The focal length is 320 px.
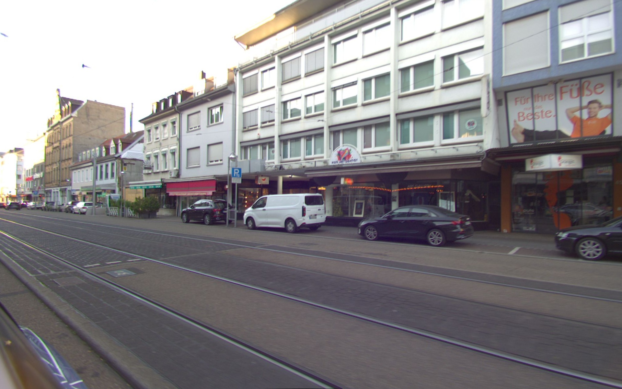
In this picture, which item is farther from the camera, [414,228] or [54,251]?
[414,228]

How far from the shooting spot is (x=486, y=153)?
12686 millimetres

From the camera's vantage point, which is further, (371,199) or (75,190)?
(75,190)

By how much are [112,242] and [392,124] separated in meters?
13.8

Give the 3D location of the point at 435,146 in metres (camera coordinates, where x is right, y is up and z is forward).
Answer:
(6.42, 2.27, 16.04)

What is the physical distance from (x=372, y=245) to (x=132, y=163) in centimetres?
4223

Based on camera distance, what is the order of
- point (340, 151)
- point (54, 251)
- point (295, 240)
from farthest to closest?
1. point (340, 151)
2. point (295, 240)
3. point (54, 251)

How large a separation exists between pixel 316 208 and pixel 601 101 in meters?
12.4

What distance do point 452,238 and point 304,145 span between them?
41.8 feet

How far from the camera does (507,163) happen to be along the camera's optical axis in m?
15.1

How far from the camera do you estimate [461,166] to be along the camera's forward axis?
13515 millimetres

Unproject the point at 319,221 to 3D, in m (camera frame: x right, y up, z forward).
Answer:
(0.66, -1.39, 16.35)

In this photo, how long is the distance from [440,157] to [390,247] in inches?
202

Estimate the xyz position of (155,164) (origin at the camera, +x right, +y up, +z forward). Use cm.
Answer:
(-1673, 316, 3587)

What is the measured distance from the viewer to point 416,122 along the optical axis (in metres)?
16.9

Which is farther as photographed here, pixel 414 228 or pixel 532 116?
pixel 532 116

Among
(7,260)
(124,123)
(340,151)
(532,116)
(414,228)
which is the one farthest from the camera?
(124,123)

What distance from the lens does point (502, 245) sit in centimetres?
1171

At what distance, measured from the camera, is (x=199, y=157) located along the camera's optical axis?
29.6m

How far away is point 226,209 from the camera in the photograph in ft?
70.8

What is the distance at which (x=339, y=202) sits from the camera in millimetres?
19762

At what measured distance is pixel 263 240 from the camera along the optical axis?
12961 millimetres

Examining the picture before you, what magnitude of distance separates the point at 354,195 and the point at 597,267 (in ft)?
55.2
